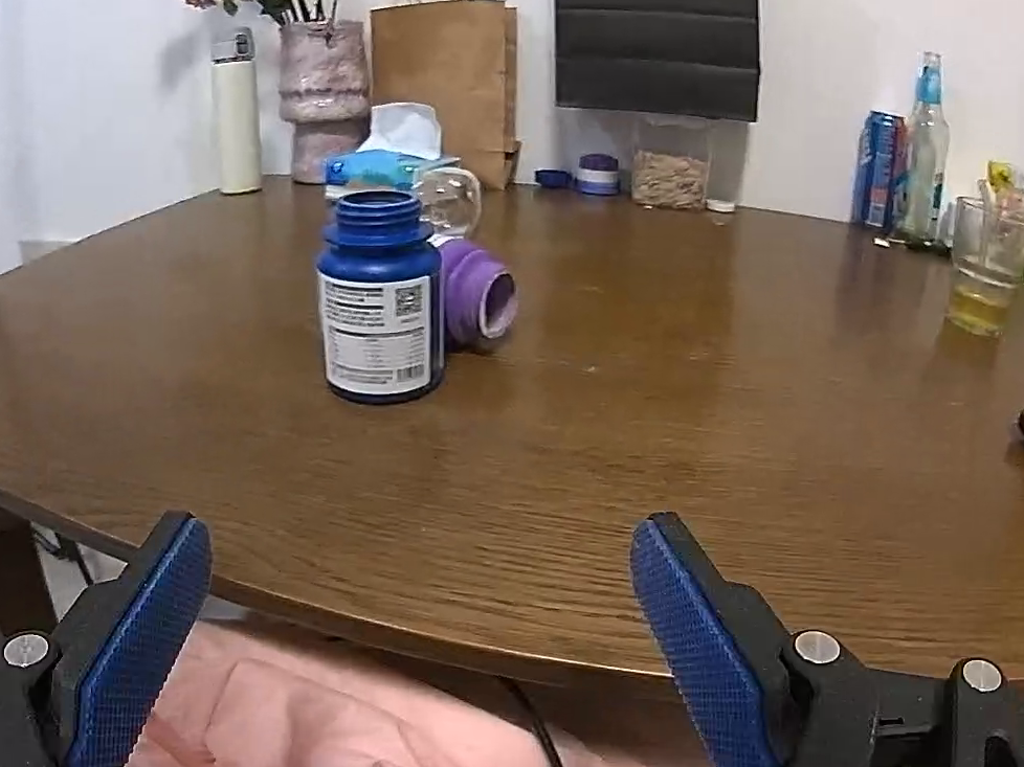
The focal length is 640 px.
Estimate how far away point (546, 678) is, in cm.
18.1
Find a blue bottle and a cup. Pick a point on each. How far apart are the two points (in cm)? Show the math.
Blue bottle: at (376, 271), depth ≈ 29.8 cm
Cup: at (975, 290), depth ≈ 39.3 cm
Gap across the image ≈ 49.0 cm
Depth gap = 39.3 - 29.8 = 9.5 cm
Distance = sqrt(gap across the image^2 + depth gap^2) = sqrt(49.0^2 + 9.5^2) = 49.9 cm
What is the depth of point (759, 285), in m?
0.496
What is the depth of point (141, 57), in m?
1.031
